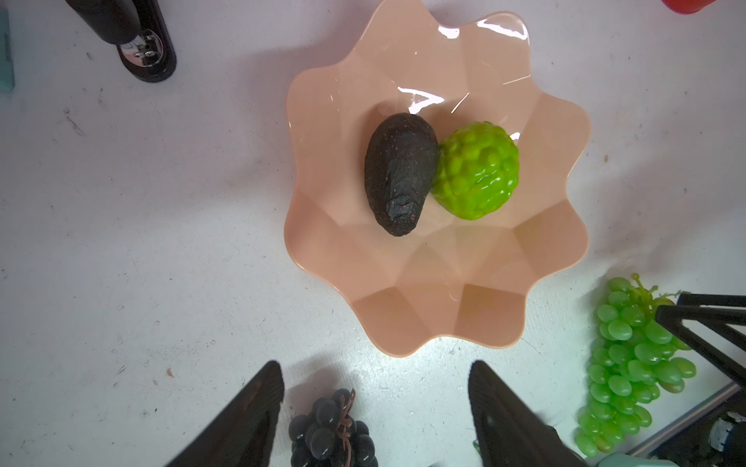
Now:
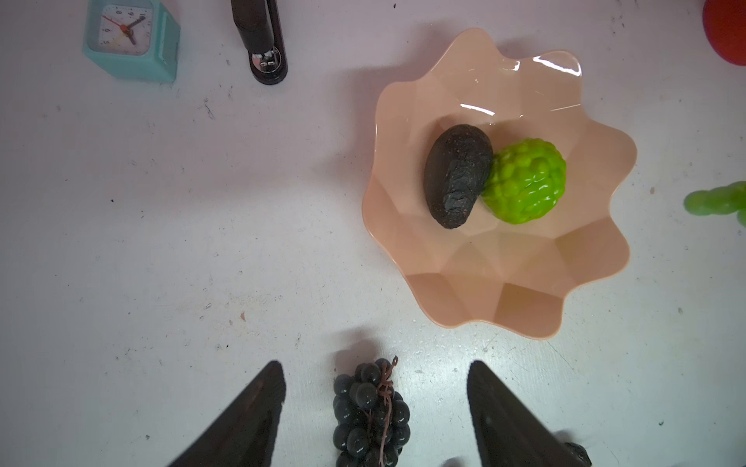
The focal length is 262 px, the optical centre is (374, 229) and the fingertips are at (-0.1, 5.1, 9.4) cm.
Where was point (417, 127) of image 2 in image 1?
[348, 120]
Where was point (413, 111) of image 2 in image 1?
[341, 100]
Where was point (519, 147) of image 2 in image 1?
[466, 136]
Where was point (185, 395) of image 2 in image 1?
out of view
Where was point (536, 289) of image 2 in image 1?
[498, 288]
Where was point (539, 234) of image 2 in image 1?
[497, 224]
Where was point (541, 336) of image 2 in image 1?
[505, 344]
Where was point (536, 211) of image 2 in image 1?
[490, 207]
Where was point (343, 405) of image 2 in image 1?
[300, 453]
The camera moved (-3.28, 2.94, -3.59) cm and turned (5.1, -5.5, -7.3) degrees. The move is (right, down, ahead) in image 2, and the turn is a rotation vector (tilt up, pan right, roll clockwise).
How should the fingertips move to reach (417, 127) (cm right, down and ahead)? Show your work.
In image 1: (348, 120)
Lens distortion: small
Corrected for the turn = (348, 120) rotated by (-5.1, 5.5, 7.3) degrees = (386, 146)
Disparity in x = 386 - 417 = -31 px
Pixels from centre = 386 - 374 = 12 px
Depth = (focal length * move right - pixels from centre * move ahead) / disparity = (262 * (-3.28) - 12 * (-3.59)) / (-31) = (-859.36 - (-43.08)) / (-31) = -816.28 / (-31) = 26.3 cm
Right of the camera ≈ 4.3 cm
Down from the camera ≈ -9.6 cm
From the fingertips = (right, down, depth) - fingertips = (4.3, -9.6, 26.3) - (-0.1, 5.1, 9.4) = (4.4, -14.7, 16.9) cm
Is that point where the fingertips would close? no
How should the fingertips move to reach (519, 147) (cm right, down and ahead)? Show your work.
In image 1: (466, 136)
Lens distortion: small
Corrected for the turn = (466, 136) rotated by (-5.1, 5.5, 7.3) degrees = (502, 172)
Disparity in y = 172 - 147 = 25 px
Pixels from centre = 172 - 229 = -57 px
Depth = (focal length * move down - pixels from centre * move ahead) / disparity = (262 * 2.94 - (-57) * (-3.59)) / 25 = (770.28 - 204.63) / 25 = 565.65 / 25 = 22.6 cm
Right of the camera ≈ 12.5 cm
Down from the camera ≈ -6.6 cm
From the fingertips = (right, down, depth) - fingertips = (12.5, -6.6, 22.6) - (-0.1, 5.1, 9.4) = (12.6, -11.7, 13.2) cm
Is that point where the fingertips would close? no
